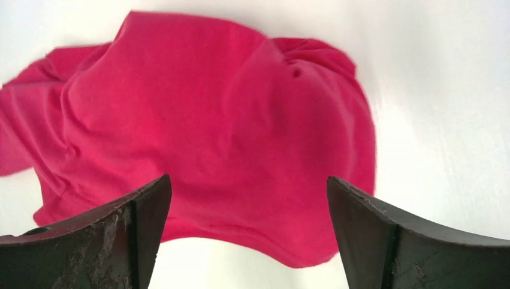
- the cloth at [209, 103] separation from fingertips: 148 millimetres
